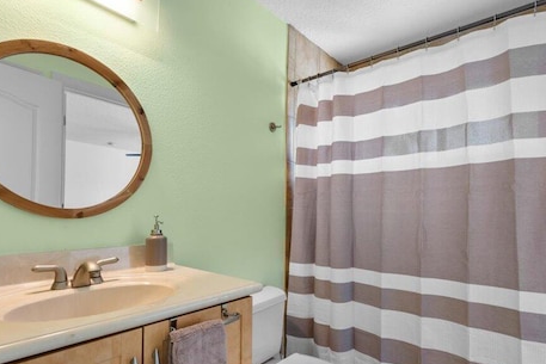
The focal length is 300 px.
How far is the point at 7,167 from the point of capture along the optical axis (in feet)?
3.24

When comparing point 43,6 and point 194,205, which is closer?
point 43,6

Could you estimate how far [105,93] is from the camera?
122cm

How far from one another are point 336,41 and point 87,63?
1620 mm

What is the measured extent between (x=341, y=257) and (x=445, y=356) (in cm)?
68

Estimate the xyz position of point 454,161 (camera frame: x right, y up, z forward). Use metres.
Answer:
(0.87, 0.09, 1.45)

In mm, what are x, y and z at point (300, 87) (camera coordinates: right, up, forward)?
(183, 602, 2030)

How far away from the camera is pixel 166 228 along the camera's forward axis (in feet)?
4.42

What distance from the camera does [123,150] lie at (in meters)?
1.24

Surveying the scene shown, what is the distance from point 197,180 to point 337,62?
5.35ft

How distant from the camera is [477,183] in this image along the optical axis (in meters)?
1.37

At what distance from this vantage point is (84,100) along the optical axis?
3.85ft

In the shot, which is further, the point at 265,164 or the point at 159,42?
the point at 265,164

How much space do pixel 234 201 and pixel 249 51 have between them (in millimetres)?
865

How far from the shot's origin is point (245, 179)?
172 centimetres

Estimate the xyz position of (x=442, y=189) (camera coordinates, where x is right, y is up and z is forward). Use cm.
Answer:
(83, -4, 147)

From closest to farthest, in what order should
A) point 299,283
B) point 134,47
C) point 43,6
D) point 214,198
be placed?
point 43,6
point 134,47
point 214,198
point 299,283

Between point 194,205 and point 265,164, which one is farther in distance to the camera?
point 265,164

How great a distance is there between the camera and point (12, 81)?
1024mm

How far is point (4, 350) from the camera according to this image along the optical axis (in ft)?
1.71

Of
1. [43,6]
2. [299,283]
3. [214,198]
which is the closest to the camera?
[43,6]

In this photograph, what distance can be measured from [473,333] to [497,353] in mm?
114

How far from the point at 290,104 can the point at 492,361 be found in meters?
1.76
